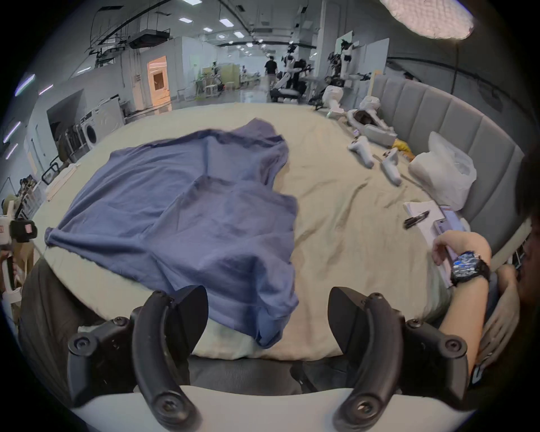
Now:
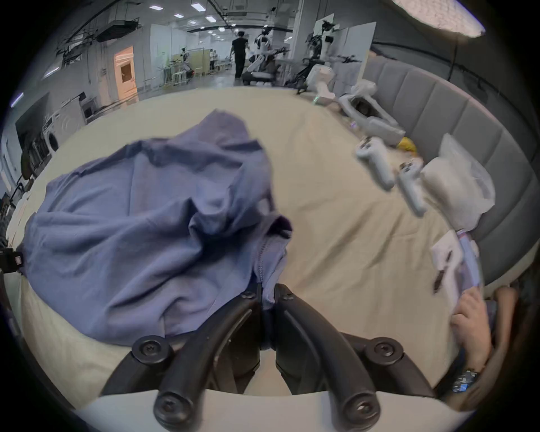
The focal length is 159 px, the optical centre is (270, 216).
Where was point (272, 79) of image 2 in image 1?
[298, 96]
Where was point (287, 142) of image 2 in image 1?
[307, 138]
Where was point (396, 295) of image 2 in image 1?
[357, 190]
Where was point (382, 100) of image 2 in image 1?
[385, 113]
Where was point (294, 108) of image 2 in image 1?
[313, 122]
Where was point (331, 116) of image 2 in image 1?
[338, 125]
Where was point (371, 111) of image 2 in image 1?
[370, 121]
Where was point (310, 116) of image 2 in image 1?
[323, 126]
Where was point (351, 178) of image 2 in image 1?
[339, 153]
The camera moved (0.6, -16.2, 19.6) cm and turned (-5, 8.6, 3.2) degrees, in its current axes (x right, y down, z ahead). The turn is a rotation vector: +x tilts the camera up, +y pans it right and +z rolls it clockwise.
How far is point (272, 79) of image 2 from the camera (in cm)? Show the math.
In image 1: (298, 96)
Lens distortion: too large to triangulate
Depth by eye ~ 263.9 cm
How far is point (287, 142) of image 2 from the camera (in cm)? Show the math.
In image 1: (307, 138)
Lens distortion: too large to triangulate
Depth by eye ~ 23.0 cm
